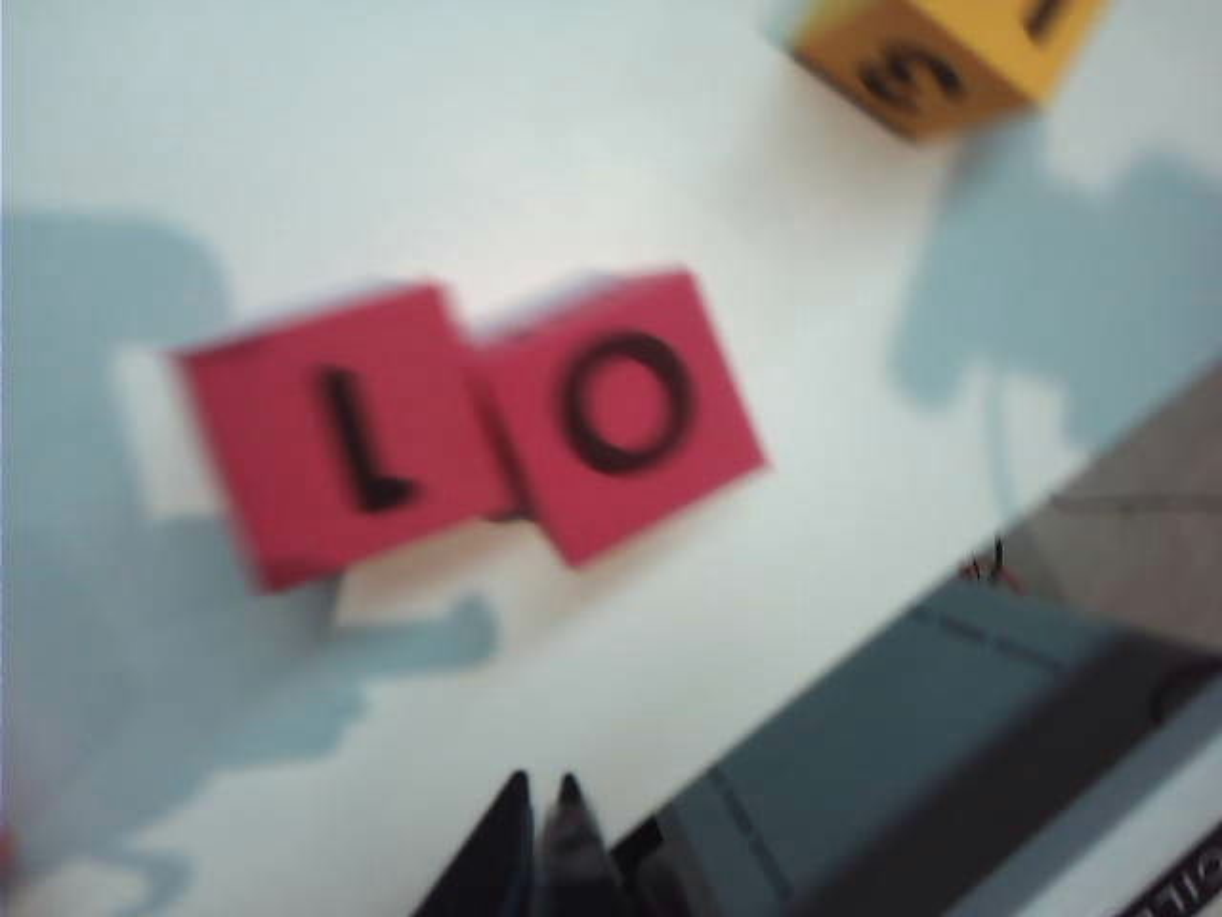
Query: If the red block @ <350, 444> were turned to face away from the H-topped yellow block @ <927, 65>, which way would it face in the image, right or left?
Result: left
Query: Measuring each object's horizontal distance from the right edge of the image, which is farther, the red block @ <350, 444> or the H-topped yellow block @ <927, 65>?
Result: the red block
